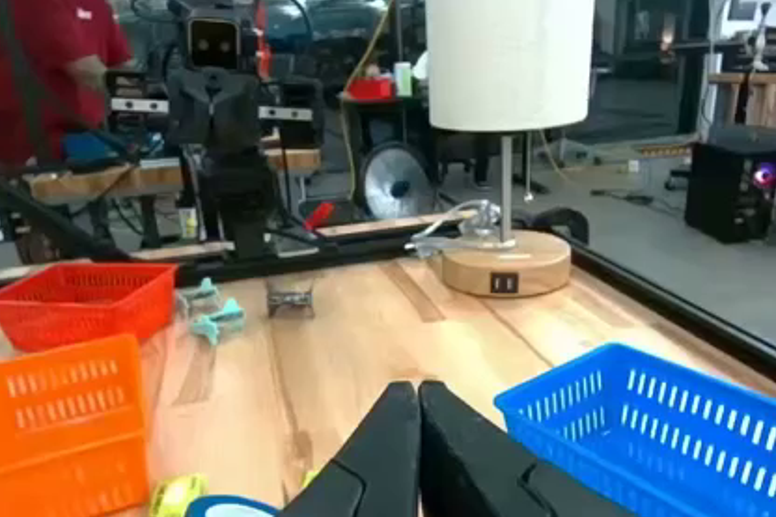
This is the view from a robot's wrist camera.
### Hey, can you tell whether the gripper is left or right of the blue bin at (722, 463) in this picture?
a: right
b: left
b

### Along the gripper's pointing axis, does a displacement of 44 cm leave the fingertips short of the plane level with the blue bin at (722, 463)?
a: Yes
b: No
b

